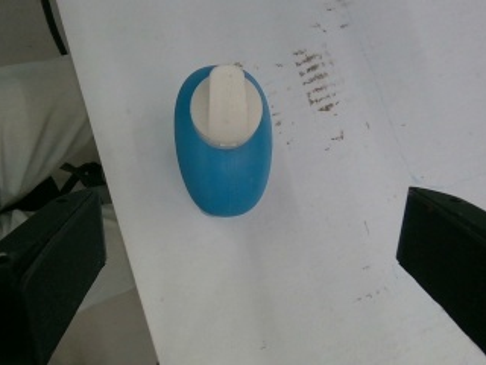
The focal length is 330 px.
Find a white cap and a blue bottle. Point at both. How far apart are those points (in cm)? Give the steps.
White cap: at (225, 99), depth: about 14.1 cm
Blue bottle: at (224, 122), depth: about 14.3 cm
Gap across the image: about 0.9 cm
Depth gap = 14.3 - 14.1 = 0.2 cm
Straight-line distance = sqrt(gap across the image^2 + depth gap^2) = sqrt(0.9^2 + 0.2^2) = 0.9 cm
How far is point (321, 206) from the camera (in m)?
0.337
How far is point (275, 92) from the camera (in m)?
0.347
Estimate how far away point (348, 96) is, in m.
0.350
